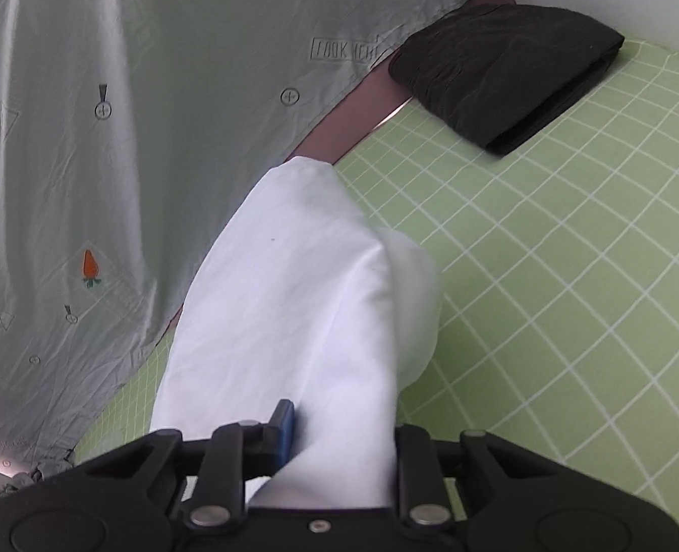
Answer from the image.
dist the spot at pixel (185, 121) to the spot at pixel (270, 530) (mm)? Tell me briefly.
542 millimetres or so.

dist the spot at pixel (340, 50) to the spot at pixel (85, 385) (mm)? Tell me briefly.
828 millimetres or so.

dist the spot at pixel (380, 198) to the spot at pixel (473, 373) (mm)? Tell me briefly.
256 millimetres or so.

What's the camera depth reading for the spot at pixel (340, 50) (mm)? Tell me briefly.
Roughly 494 millimetres from the viewpoint.

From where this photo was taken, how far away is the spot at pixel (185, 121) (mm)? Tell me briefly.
Depth: 475 millimetres.

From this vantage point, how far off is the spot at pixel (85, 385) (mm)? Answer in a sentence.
Its depth is about 672 millimetres.

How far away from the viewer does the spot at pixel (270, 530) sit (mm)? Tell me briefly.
About 49 millimetres.

